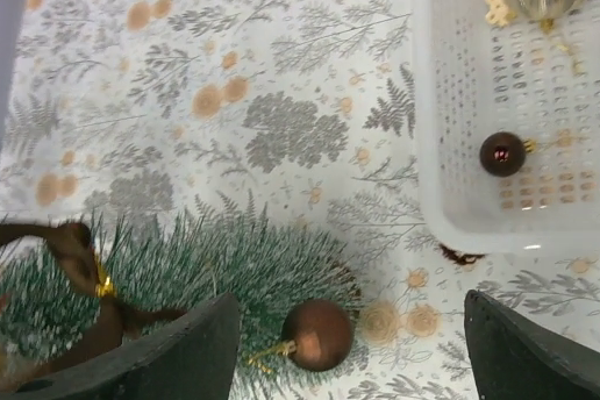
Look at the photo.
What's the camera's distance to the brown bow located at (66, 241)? Roughly 17.3 centimetres.
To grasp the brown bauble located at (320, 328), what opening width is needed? Roughly 3.8 centimetres.
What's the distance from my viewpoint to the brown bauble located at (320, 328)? Roughly 28.4 centimetres.
